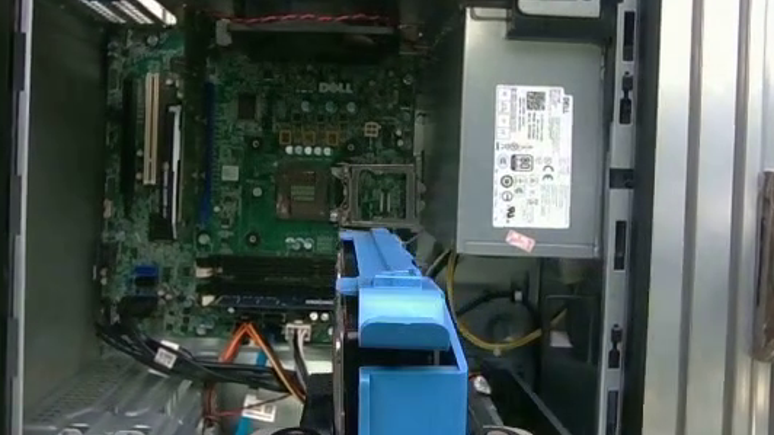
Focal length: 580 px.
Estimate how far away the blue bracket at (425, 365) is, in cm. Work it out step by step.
Actual size ≈ 2.1 cm
Endpoints: (360, 372), (466, 362)
Apparent size = √((466 - 360)² + (372 - 362)²) = 106 px
Distance = focal length · actual size / apparent size = 580 · 2.1 / 106 = 11.5 cm
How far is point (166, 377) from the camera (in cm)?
41.6
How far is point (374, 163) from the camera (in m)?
0.46
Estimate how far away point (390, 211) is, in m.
0.46
